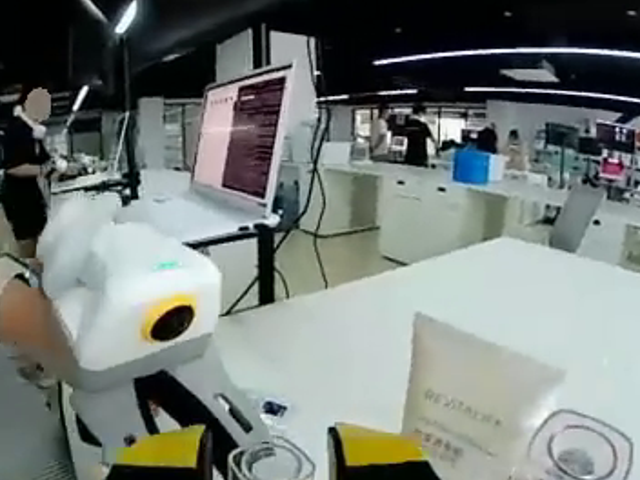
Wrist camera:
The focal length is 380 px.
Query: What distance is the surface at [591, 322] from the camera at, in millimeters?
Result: 517 mm
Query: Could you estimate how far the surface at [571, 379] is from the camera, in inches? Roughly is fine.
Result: 15 in
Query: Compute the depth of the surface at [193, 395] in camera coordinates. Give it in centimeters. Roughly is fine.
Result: 18 cm
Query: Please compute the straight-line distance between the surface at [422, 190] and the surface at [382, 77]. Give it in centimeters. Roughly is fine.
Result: 300 cm
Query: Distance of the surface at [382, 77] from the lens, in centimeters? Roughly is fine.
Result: 510 cm
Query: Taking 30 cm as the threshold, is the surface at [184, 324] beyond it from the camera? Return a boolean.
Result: false
